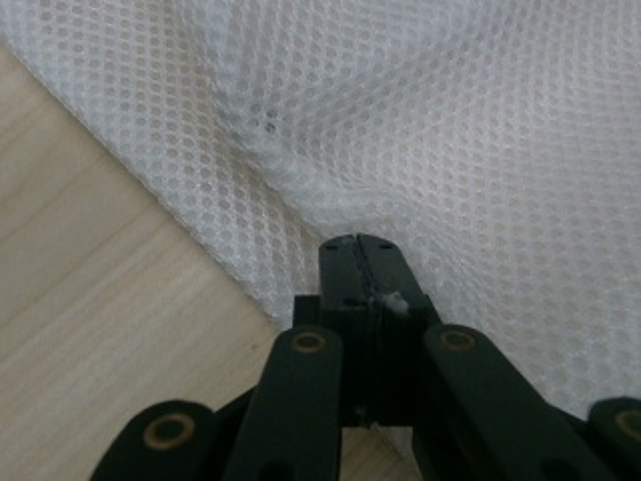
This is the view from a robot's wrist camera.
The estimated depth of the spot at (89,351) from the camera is 111 mm.
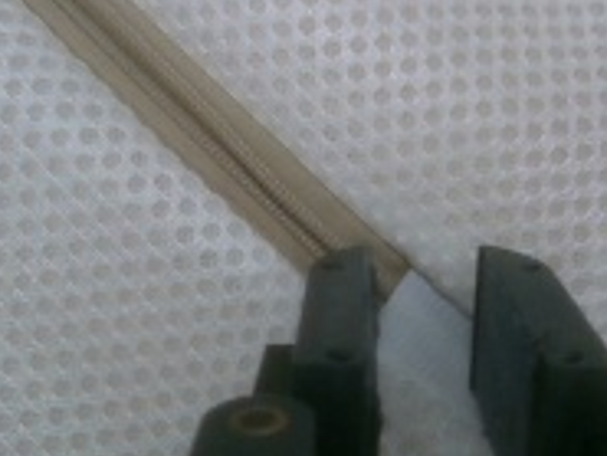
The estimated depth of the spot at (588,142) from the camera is 97 mm.
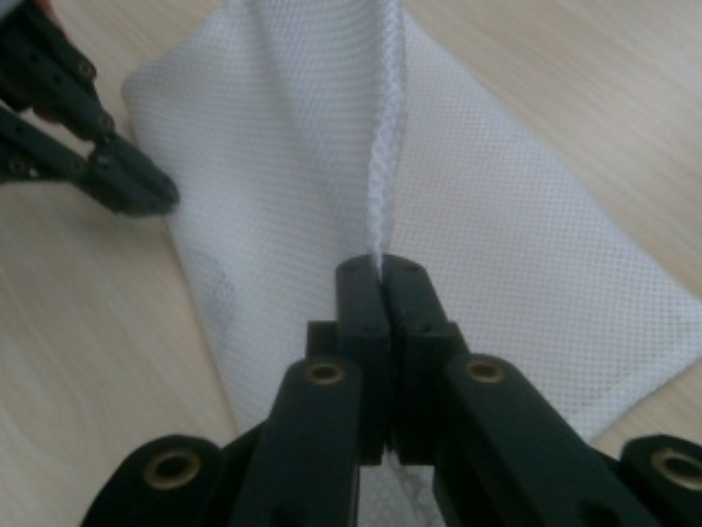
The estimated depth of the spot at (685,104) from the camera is 313 mm.
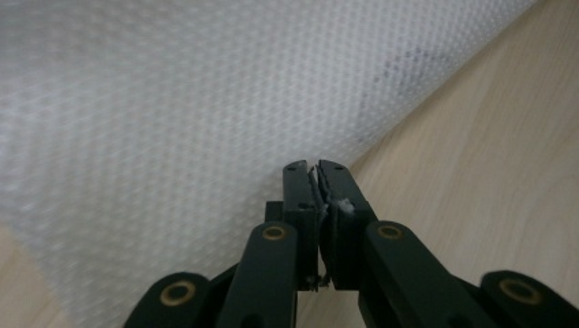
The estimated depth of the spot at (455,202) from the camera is 129 mm.
